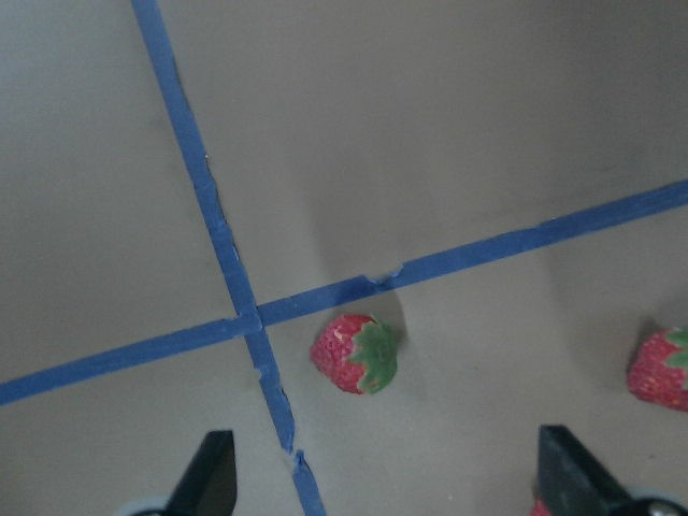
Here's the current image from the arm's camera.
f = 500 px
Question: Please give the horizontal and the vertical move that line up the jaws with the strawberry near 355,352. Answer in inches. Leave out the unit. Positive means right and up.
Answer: -0.3, 0.8

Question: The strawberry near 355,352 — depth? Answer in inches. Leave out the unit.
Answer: 7.4

